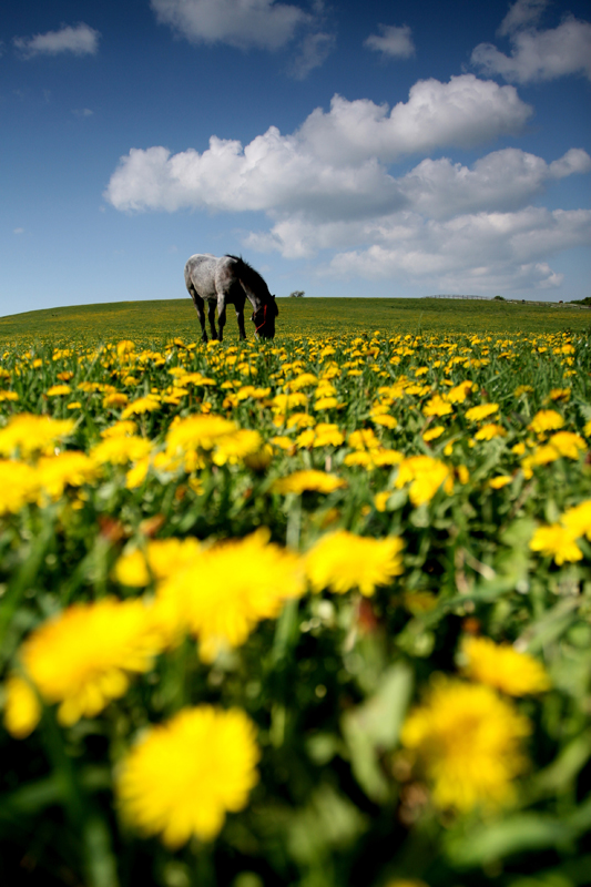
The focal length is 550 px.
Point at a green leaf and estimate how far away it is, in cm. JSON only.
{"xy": [377, 729], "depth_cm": 15.7}
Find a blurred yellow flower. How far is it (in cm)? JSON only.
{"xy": [228, 591], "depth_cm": 17.0}
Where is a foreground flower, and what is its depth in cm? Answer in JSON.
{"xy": [90, 655], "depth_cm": 15.7}
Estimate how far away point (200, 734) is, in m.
0.147
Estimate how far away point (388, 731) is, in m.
0.153
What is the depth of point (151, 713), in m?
0.186
